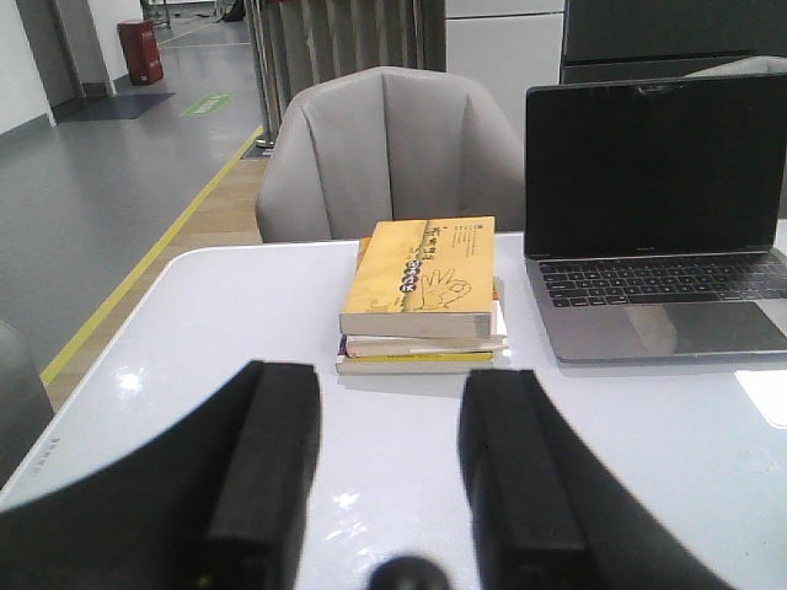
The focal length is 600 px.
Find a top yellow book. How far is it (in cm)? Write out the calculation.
Pixel: (424, 275)
Edge pixels: (355, 277), (492, 277)
Size in the image = 492 - 355 = 137 px
Actual size ≈ 14.3 cm
Distance = focal length × actual size / size in the image = 600 × 14.3 / 137 = 62.6 cm
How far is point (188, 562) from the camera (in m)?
0.071
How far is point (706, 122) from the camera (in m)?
0.700
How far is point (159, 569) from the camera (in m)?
0.064
